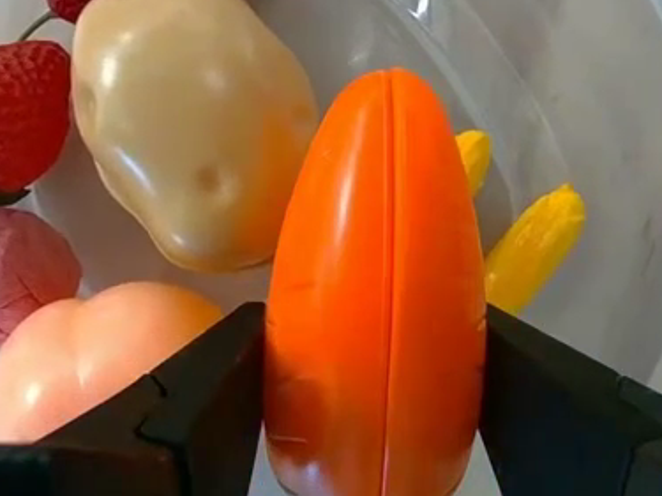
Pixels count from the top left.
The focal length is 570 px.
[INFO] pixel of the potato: (188, 113)
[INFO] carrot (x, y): (376, 292)
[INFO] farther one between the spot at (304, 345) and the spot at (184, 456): the spot at (304, 345)
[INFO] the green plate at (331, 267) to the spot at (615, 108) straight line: can't see any green plate
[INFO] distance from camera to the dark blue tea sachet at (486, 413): no dark blue tea sachet visible
